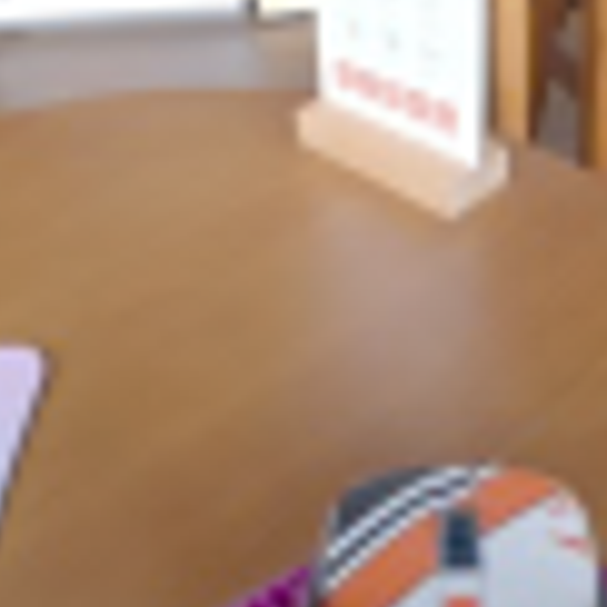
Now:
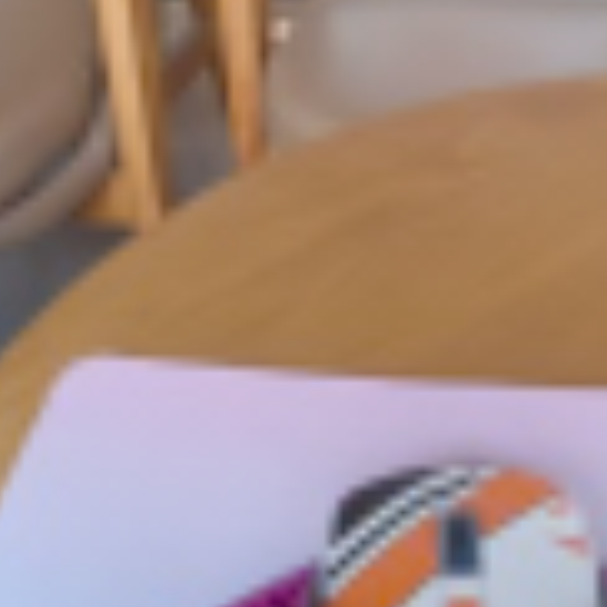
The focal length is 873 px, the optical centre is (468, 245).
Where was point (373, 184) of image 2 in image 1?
out of view
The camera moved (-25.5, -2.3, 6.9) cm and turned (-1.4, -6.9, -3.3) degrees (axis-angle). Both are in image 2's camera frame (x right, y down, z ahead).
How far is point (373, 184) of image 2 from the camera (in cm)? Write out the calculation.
Same point in image 1: out of view, so can't triangulate
Estimated depth: about 35.0 cm
